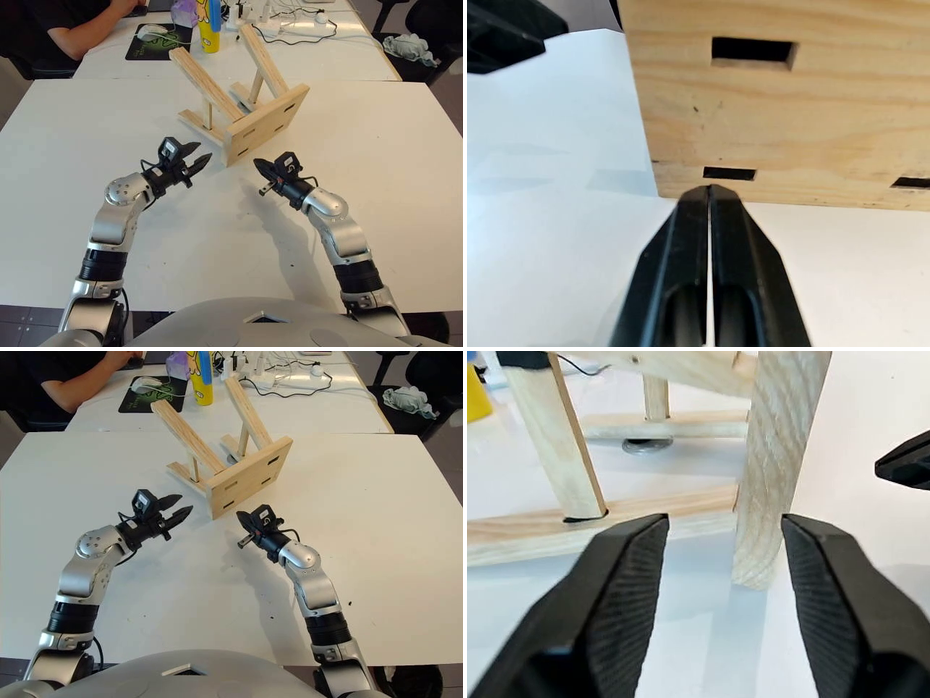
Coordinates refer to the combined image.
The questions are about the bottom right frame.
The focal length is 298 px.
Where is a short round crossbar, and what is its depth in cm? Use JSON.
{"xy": [552, 432], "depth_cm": 16.8}
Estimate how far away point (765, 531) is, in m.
0.159
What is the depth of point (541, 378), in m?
0.148
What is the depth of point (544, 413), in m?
0.161
